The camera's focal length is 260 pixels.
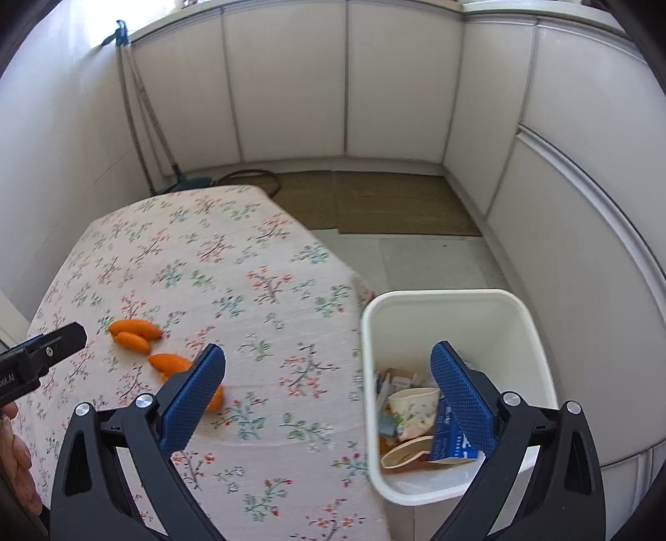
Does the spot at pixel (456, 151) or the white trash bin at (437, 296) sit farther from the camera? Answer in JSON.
{"answer": "spot at pixel (456, 151)"}
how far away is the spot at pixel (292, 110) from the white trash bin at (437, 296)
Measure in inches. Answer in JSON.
{"answer_in": 31.7}
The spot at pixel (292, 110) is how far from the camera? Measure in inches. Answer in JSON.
{"answer_in": 29.8}
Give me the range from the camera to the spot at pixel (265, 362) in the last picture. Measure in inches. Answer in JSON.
{"answer_in": 9.2}
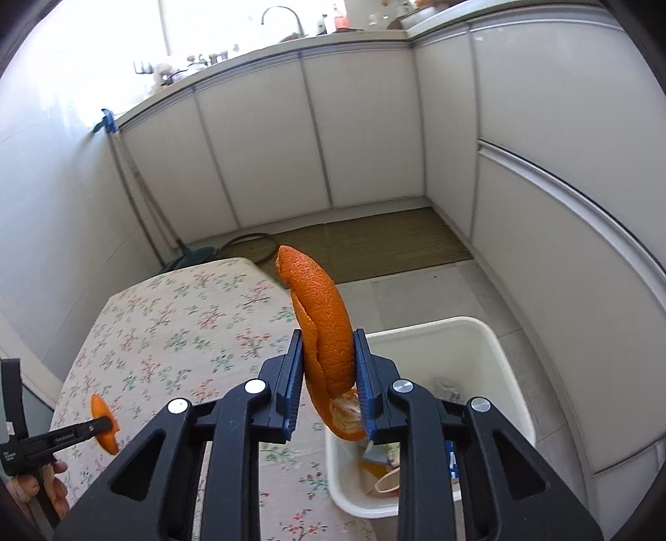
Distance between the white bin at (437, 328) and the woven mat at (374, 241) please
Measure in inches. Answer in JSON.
{"answer_in": 25.9}
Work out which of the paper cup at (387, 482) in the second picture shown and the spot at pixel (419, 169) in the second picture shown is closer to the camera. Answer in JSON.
{"answer": "paper cup at (387, 482) in the second picture shown"}
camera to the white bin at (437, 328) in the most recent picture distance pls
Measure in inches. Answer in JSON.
{"answer_in": 12.3}
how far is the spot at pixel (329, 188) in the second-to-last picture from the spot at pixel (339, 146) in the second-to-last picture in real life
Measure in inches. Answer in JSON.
{"answer_in": 6.8}
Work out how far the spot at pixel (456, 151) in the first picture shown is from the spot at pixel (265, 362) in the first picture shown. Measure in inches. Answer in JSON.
{"answer_in": 36.5}
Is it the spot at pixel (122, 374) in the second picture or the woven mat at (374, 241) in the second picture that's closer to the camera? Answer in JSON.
{"answer": "spot at pixel (122, 374) in the second picture"}
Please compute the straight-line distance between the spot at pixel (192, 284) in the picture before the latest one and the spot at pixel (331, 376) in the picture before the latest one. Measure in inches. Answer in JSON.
{"answer_in": 8.1}
